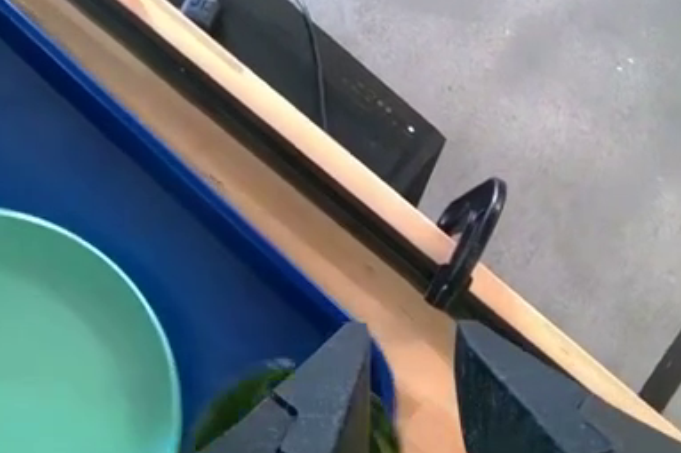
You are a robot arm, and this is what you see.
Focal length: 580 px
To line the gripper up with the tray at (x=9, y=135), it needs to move 25 cm left.
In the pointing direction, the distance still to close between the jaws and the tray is 29 cm.
